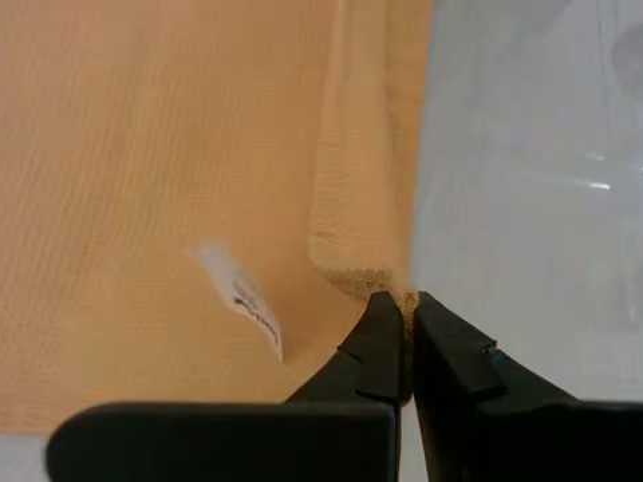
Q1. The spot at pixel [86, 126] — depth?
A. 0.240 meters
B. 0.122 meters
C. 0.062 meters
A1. A

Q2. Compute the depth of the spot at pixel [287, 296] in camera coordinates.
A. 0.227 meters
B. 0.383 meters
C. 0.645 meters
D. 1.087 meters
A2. A

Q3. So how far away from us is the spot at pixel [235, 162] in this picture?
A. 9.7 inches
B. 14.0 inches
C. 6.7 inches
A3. A

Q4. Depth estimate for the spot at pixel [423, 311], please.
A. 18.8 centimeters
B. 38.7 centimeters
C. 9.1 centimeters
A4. C

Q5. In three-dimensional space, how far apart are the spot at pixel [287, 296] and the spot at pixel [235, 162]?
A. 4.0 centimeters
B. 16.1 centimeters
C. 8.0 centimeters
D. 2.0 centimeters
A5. C

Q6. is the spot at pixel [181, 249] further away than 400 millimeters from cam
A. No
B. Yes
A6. A

